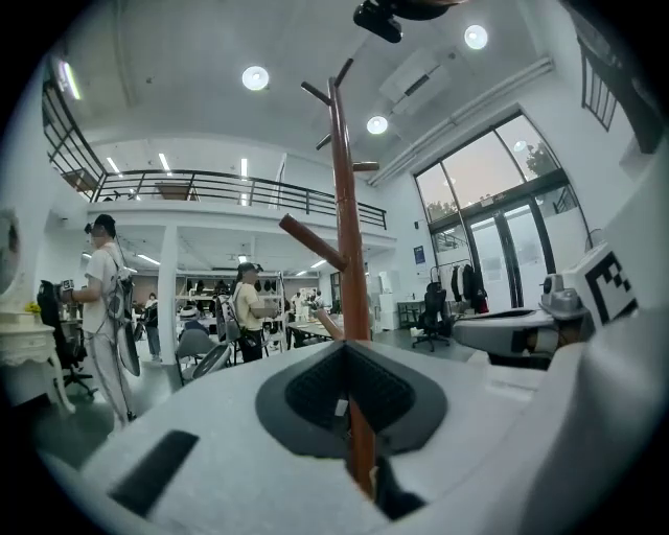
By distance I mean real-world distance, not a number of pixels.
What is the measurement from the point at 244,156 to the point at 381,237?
447.5 cm

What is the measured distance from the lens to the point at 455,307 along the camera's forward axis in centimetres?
310.8

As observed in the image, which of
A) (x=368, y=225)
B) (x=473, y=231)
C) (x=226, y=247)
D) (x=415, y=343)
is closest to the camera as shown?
(x=415, y=343)

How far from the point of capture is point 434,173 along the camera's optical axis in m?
3.679

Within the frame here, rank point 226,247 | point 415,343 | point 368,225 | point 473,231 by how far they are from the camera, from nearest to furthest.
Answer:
1. point 415,343
2. point 473,231
3. point 226,247
4. point 368,225

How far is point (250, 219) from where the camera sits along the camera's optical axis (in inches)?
103.24

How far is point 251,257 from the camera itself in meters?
3.920

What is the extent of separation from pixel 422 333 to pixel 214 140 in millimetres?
6481

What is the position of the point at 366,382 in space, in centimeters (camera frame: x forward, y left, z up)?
(8.1, -1.7, -7.1)

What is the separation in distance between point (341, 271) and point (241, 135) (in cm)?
474.1

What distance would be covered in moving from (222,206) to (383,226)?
13.536ft

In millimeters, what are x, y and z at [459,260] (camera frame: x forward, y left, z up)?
(3184, -2844, 92)

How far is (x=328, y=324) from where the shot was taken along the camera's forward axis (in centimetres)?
23.1

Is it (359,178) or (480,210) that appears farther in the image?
(359,178)

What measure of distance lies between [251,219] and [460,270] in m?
4.212

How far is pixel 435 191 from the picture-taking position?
3.683 m

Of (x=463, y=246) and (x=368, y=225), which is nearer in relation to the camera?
(x=463, y=246)

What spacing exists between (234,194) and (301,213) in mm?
1529

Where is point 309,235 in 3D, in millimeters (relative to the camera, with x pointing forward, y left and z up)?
(164, 30, 31)

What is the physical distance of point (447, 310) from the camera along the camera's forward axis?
3.241 m

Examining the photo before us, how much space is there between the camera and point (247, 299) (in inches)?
54.46

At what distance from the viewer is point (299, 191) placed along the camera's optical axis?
3551mm

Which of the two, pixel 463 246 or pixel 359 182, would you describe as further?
pixel 359 182
